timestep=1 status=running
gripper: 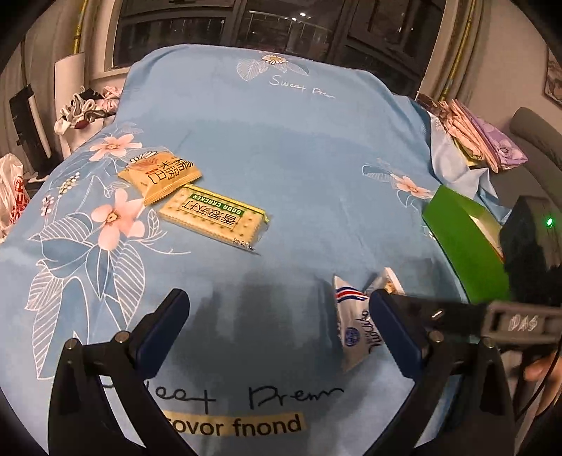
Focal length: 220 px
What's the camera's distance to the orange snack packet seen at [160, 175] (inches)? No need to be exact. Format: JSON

{"value_in": 8}

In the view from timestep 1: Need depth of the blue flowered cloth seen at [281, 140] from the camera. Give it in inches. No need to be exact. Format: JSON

{"value_in": 16}

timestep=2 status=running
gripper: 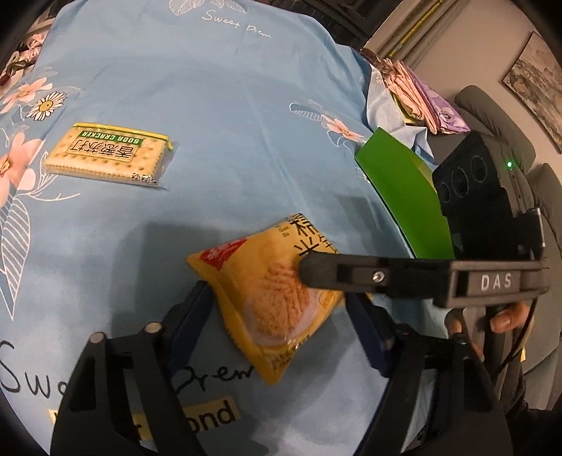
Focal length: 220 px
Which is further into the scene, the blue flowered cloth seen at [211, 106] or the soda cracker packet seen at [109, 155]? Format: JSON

{"value": "blue flowered cloth"}

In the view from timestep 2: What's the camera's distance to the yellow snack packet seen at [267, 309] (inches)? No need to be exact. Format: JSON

{"value_in": 4}

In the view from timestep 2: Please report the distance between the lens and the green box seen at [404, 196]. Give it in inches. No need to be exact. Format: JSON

{"value_in": 10}

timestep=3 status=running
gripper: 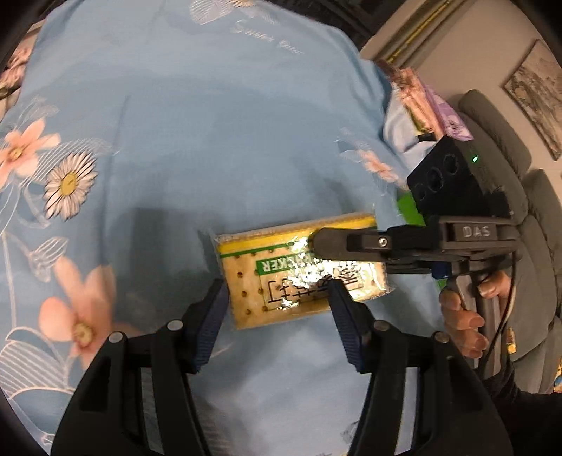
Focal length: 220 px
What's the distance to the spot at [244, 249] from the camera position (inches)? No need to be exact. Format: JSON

{"value_in": 5}

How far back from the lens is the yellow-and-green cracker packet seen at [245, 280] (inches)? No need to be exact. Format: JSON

{"value_in": 5}

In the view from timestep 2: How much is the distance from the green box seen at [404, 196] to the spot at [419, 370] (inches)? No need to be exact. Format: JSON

{"value_in": 10}

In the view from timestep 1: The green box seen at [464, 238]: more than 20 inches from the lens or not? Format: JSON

{"value": false}

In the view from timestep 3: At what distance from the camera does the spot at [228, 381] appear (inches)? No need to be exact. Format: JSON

{"value_in": 4}

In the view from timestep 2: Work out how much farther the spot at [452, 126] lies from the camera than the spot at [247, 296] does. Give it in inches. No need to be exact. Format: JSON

{"value_in": 20}

